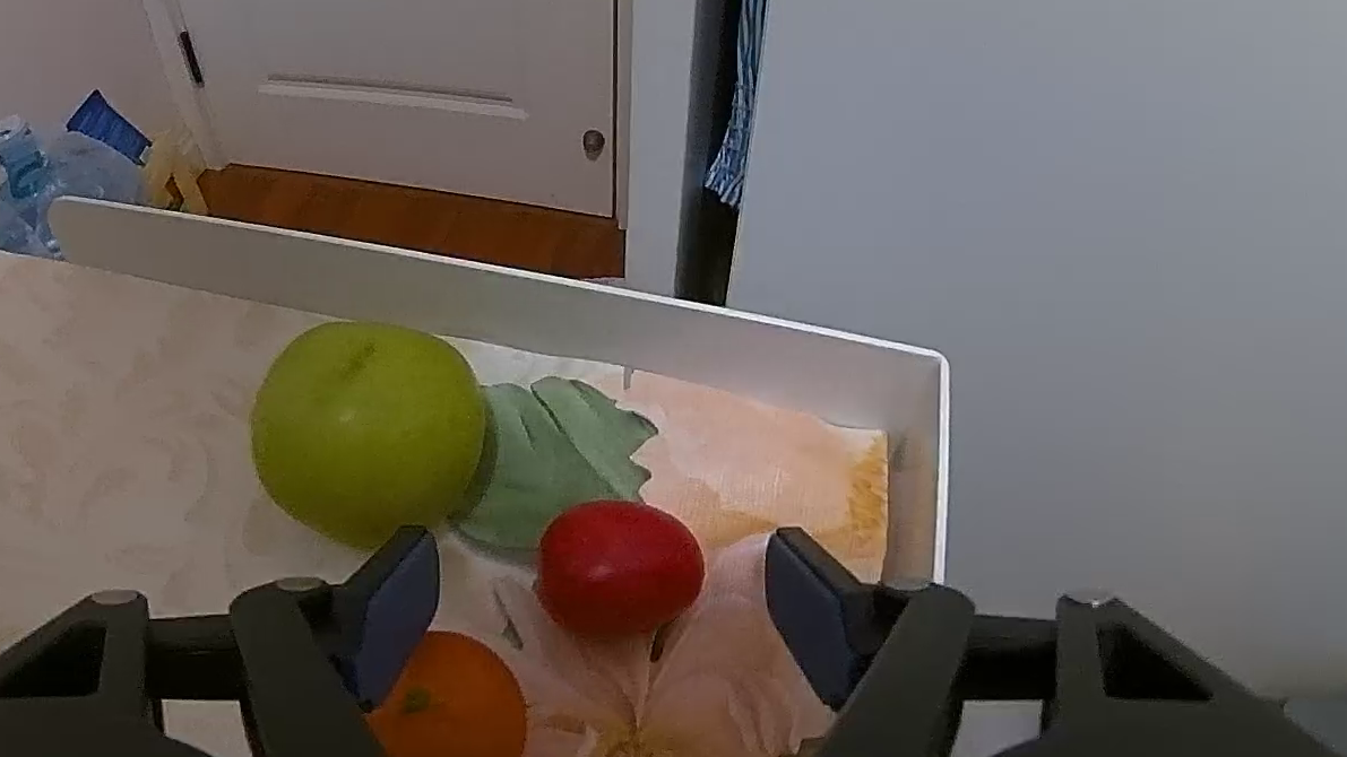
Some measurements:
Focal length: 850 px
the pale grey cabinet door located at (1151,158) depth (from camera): 21 centimeters
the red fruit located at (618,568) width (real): 4 centimeters
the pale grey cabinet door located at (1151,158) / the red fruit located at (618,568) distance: 19 centimeters
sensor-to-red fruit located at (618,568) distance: 17 centimeters
